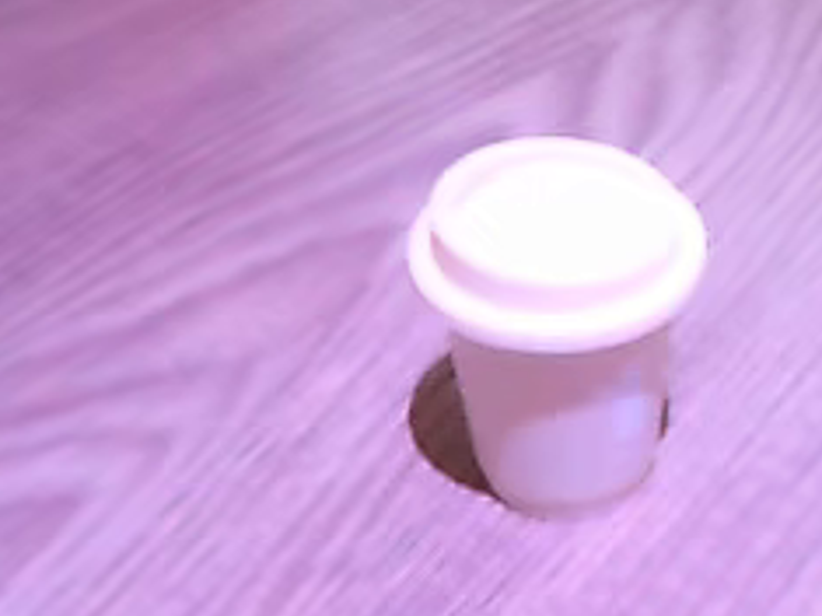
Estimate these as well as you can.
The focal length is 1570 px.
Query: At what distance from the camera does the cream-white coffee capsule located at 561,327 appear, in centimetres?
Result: 18.4 centimetres
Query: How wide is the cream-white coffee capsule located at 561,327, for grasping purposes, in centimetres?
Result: 3.1 centimetres
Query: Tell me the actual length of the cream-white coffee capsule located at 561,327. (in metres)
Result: 0.048 metres
